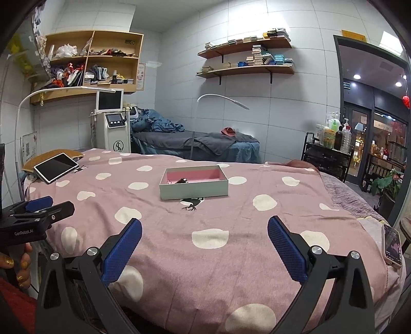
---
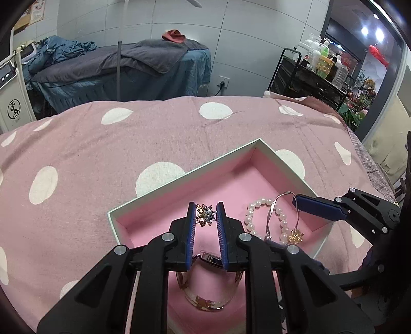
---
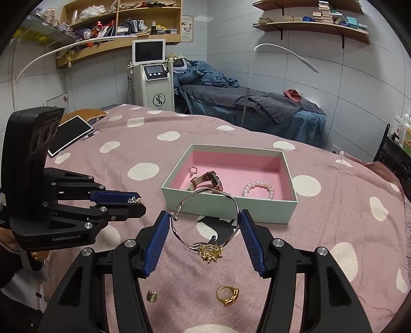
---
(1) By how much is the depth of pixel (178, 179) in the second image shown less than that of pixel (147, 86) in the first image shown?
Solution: 2503 millimeters
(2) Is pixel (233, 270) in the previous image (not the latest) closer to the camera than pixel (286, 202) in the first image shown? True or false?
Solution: True
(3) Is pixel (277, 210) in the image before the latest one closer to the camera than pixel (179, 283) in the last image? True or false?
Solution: False
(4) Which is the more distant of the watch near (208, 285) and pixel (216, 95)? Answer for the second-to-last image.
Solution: Pixel (216, 95)
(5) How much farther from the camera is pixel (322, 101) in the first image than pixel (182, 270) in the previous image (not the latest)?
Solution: 962 millimeters
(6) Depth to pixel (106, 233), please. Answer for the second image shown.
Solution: Around 138 millimeters
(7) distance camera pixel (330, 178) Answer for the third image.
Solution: Around 276 millimeters
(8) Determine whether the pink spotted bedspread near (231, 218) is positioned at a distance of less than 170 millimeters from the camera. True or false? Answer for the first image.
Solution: False
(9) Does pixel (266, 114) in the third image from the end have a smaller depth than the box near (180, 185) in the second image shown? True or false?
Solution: False
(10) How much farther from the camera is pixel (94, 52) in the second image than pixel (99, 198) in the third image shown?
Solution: 619 millimeters
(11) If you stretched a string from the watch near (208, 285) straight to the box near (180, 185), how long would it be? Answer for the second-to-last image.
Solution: Around 110 millimeters
